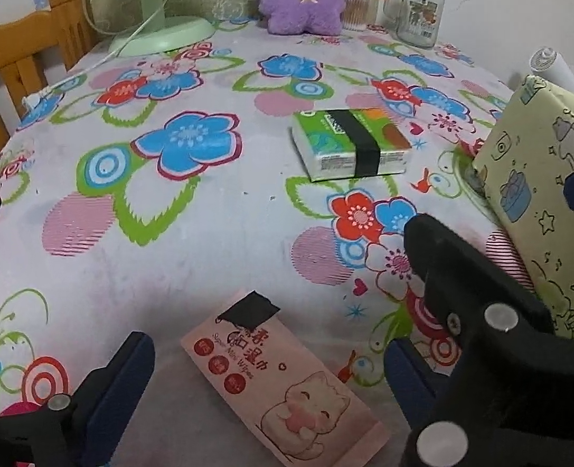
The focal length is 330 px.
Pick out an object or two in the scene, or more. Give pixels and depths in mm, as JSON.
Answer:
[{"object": "flowered tablecloth", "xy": [186, 259], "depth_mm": 165}]

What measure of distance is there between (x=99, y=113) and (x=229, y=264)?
23.0 centimetres

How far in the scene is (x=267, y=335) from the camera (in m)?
0.132

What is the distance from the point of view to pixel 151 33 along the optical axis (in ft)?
1.282

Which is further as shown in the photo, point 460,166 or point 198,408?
point 460,166

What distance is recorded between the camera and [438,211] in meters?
0.201

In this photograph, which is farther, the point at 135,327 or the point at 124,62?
the point at 124,62

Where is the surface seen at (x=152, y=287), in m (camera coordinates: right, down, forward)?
(-0.067, 0.027, 0.152)

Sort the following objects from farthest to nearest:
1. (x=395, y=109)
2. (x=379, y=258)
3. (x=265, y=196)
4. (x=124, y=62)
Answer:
(x=124, y=62)
(x=395, y=109)
(x=265, y=196)
(x=379, y=258)

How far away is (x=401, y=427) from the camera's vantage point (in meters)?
0.115

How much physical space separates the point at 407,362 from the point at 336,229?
108 millimetres

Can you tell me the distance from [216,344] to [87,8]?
2.108 feet

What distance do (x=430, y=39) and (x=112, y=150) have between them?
531 mm

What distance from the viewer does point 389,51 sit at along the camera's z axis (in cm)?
42.7

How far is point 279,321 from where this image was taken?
137mm

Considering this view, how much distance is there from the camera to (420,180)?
8.66 inches

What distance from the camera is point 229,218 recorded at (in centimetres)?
18.5

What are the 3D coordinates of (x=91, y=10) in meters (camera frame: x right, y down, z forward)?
(-0.363, -0.435, 0.429)
